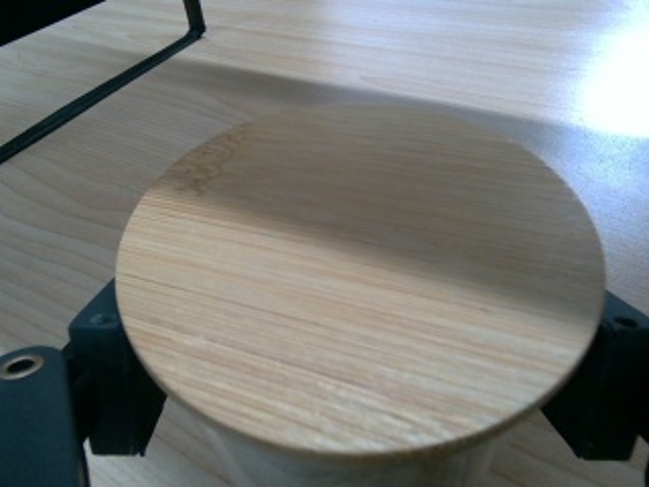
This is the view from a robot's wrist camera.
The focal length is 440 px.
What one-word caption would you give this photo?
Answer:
Lid
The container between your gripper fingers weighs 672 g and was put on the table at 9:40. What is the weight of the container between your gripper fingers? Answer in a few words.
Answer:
672 g
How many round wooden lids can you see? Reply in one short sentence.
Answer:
I can see one round wooden lid.
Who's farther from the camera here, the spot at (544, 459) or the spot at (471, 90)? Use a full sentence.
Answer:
Between the spot at (471, 90) and the spot at (544, 459), the one that lies farther from the camera is the spot at (471, 90).
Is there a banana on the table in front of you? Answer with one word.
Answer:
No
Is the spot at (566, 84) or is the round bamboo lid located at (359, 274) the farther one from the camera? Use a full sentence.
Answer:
Between the round bamboo lid located at (359, 274) and the spot at (566, 84), the one that lies farther from the camera is the spot at (566, 84).
